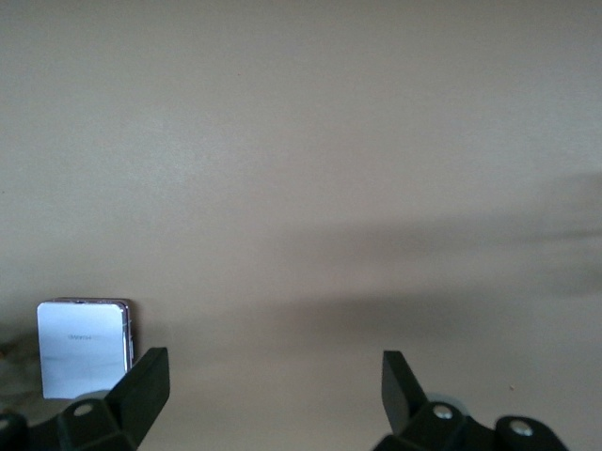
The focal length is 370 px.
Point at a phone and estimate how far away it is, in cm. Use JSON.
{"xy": [85, 333], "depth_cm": 29.9}
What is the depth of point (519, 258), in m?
0.307
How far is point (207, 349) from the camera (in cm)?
31.7
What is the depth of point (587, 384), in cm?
31.7
